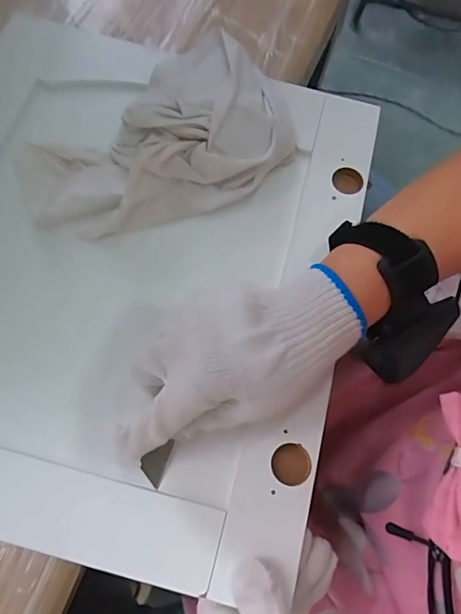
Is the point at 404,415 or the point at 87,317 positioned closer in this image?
the point at 87,317

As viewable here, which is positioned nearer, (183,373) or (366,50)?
(183,373)

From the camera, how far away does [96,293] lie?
0.319 m

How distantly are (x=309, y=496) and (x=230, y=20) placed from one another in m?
0.421

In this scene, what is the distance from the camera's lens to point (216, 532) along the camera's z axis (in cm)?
26.5

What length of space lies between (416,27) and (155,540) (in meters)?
1.739

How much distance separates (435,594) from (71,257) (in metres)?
0.343

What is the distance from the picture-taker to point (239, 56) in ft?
1.097

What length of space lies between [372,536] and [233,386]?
20.7 cm

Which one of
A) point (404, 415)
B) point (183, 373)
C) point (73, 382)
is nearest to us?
point (183, 373)

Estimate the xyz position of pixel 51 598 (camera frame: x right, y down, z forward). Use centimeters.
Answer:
(-10.7, 17.5, 26.3)

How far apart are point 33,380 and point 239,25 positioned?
0.369m

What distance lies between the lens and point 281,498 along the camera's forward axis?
0.274 meters

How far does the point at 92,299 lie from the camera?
31.7 centimetres

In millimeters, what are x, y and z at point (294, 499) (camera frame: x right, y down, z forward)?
(40, 120, 274)

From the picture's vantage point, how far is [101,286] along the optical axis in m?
0.320

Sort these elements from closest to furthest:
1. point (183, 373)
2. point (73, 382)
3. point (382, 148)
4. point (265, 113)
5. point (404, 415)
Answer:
point (183, 373) < point (73, 382) < point (265, 113) < point (404, 415) < point (382, 148)

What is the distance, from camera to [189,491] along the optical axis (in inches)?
10.73

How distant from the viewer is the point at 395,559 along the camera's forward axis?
0.324 m

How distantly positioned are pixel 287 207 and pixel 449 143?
4.171ft

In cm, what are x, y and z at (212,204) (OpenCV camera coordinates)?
(-1.4, -8.0, 34.0)

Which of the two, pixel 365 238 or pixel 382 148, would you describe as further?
pixel 382 148

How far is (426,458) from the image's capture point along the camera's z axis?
1.145 feet
